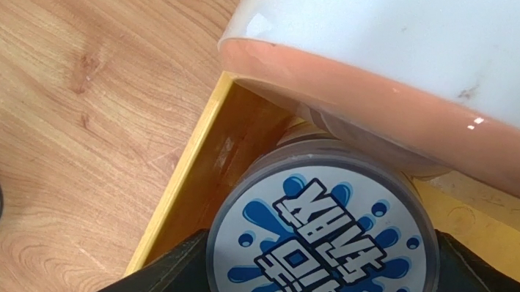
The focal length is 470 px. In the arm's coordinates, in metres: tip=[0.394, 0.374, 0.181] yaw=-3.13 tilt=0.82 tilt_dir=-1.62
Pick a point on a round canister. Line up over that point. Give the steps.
Round canister: at (323, 252)
Going straight down, the gripper lands at: (317, 241)
Offset right in the image ≈ -0.001 m
Offset up in the image ≈ 0.003 m
Image right, in the arm's axes = (cos(yaw), sin(yaw)) = (cos(-3.13), sin(-3.13)) = (-1.000, -0.012)
Image up, in the arm's axes = (-sin(yaw), cos(yaw)) = (0.012, -1.000)
Move = offset right × image right + offset up × image up = -0.001 × (-1.000, -0.012) + 0.003 × (0.012, -1.000) = (0.001, -0.003) m
New position = tip + move = (0.394, 0.374) + (0.001, -0.003) = (0.395, 0.371) m
Length of the move = √(0.001² + (-0.003)²) = 0.003 m
Lined up to begin with (within 0.02 m)? 0.003 < 0.02, so yes
